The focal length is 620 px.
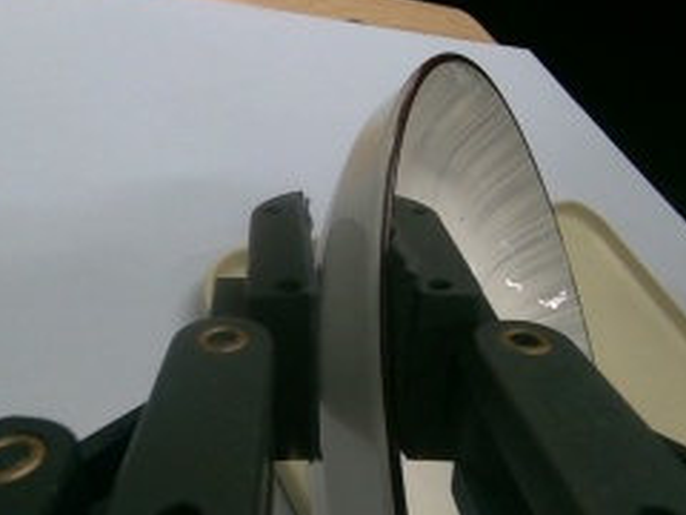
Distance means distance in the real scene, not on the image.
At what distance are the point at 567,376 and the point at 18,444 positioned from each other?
2.32 inches

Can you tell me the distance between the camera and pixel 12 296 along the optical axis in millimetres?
222

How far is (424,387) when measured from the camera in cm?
8.7

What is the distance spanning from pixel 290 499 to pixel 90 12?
0.299 m

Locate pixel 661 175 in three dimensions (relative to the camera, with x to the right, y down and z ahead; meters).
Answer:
(0.567, -0.145, 1.150)

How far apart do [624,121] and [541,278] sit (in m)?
1.114

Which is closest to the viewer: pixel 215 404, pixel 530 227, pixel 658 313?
pixel 215 404

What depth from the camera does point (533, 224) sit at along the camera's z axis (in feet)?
0.718

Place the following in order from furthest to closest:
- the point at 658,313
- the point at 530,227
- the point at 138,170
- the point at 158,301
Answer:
the point at 658,313, the point at 138,170, the point at 158,301, the point at 530,227

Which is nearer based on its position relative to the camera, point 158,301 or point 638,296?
point 158,301

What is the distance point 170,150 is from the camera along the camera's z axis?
32.0 centimetres

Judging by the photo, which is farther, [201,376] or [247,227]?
[247,227]

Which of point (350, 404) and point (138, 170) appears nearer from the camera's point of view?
point (350, 404)

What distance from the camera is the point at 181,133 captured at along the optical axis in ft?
1.096

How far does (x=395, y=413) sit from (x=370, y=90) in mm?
428

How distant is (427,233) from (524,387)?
0.129ft

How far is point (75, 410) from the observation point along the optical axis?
0.207 m

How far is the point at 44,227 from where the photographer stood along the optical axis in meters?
0.249

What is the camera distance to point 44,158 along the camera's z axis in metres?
0.272

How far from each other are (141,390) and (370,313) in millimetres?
163

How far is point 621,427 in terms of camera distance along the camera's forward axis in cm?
6.3

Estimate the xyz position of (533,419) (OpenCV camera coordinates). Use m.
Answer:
(0.019, 0.016, 0.064)

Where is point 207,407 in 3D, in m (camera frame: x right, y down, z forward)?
(-0.014, 0.016, 0.063)
